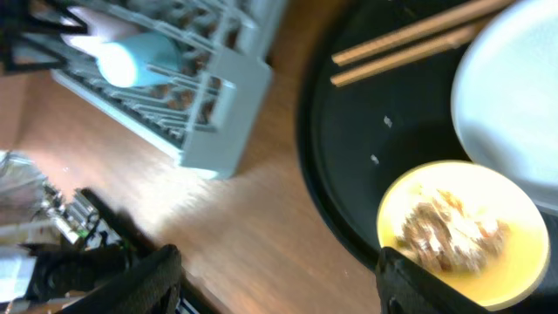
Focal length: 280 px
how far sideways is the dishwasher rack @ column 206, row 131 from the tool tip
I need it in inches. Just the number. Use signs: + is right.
-3.3

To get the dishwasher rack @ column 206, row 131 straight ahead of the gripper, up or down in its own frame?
down

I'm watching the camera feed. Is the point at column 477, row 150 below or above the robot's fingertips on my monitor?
above

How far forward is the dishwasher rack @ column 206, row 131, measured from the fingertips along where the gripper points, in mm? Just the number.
238

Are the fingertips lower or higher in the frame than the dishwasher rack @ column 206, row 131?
lower

